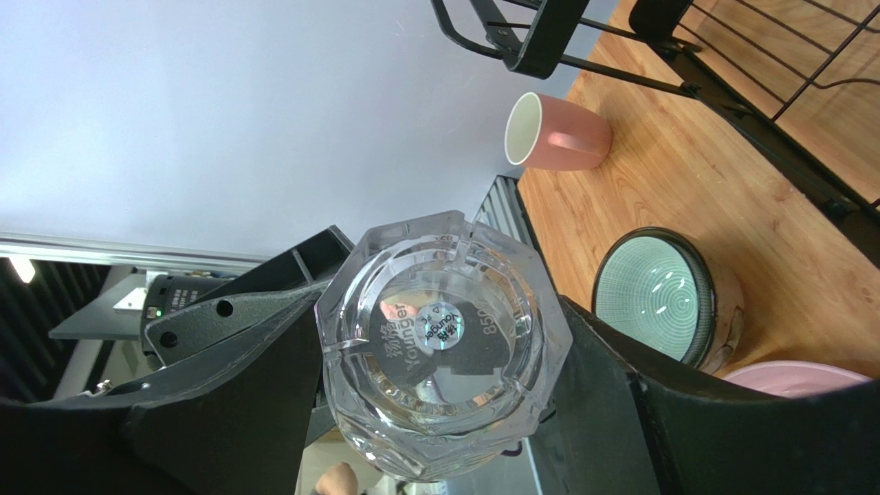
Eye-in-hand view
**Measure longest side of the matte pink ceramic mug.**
4.8 in

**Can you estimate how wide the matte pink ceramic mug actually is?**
2.9 in

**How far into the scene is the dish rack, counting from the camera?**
7.6 in

